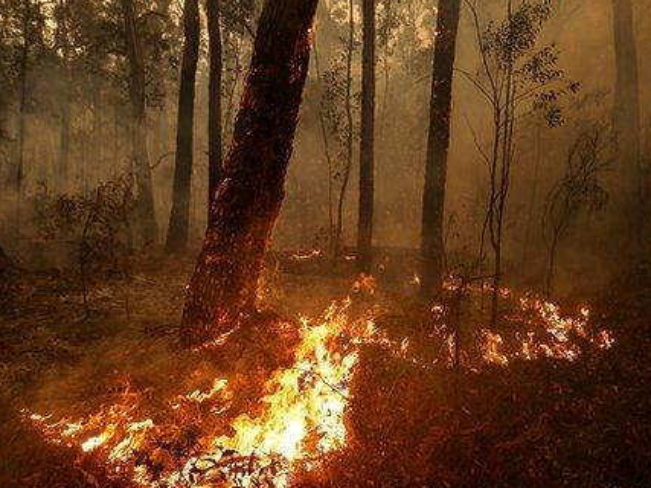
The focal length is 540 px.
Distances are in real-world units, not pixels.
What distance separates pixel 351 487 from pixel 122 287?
310 inches

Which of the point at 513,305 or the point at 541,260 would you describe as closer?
the point at 513,305

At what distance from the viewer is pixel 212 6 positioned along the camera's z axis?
600 inches

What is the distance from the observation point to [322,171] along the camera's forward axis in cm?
3558

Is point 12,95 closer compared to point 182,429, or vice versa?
point 182,429

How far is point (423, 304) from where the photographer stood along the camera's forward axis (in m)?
11.6

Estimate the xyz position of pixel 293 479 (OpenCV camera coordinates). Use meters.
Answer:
(-0.34, 2.50, 5.70)

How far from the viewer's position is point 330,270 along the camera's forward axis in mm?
15695

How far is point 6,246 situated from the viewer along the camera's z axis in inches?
654

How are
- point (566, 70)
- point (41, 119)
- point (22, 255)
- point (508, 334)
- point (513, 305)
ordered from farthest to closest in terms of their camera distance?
point (41, 119) > point (566, 70) > point (22, 255) > point (513, 305) > point (508, 334)

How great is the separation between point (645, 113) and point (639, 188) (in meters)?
11.0

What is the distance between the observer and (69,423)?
6.29m

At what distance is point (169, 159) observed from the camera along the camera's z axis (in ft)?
161

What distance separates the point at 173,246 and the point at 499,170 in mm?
17926

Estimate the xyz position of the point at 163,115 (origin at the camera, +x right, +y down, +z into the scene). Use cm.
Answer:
(-1490, -1185, 4937)

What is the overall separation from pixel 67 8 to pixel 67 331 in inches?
1062

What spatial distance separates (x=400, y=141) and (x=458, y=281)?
75.1 ft

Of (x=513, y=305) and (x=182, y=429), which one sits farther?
(x=513, y=305)

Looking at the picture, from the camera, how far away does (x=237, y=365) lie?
7.32 m

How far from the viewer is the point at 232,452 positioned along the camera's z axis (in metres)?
5.63

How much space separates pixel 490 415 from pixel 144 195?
577 inches

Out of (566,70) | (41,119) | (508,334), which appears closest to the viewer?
(508,334)

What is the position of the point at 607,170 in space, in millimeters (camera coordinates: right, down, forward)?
(10513, -2756, 20372)
